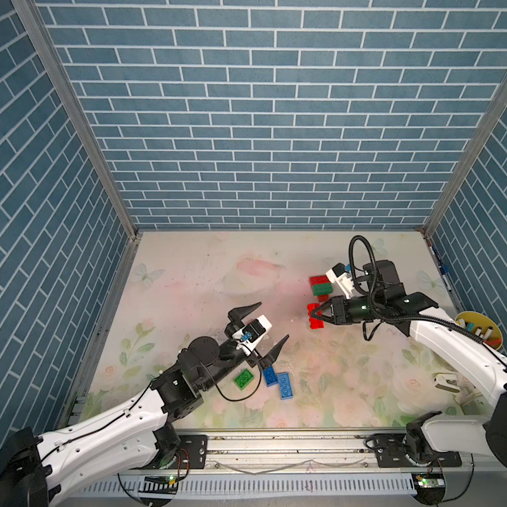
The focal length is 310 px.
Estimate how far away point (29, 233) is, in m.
0.729
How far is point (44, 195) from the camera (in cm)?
78.5
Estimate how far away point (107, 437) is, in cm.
48.1
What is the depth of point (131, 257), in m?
1.174
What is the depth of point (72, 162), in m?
0.899
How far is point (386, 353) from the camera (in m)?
0.921
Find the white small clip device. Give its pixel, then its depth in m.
(442, 380), 0.844 m
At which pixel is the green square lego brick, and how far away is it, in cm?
(243, 380), 85.2 cm
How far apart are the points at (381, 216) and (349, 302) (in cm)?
63.2
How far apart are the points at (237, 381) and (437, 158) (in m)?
0.940
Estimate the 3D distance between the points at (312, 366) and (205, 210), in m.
0.688
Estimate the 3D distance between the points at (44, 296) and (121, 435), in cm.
47.4
